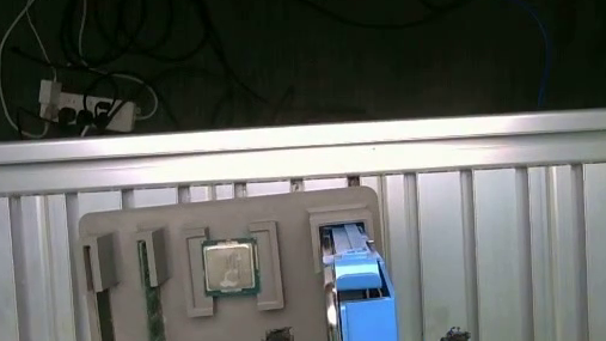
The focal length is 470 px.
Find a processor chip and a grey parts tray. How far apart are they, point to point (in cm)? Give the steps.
Processor chip: pixel (230, 267), depth ≈ 31.1 cm
Grey parts tray: pixel (305, 206), depth ≈ 32.4 cm
Difference in the image plane ≈ 6.3 cm
Depth difference = 32.4 - 31.1 = 1.3 cm
Total distance = √(difference in the image plane² + depth difference²) = √(6.3² + 1.3²) = 6.4 cm
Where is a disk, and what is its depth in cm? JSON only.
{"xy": [363, 321], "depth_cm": 17.4}
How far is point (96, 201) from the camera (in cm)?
32.6
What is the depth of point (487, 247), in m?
0.333
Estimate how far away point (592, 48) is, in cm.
115.0
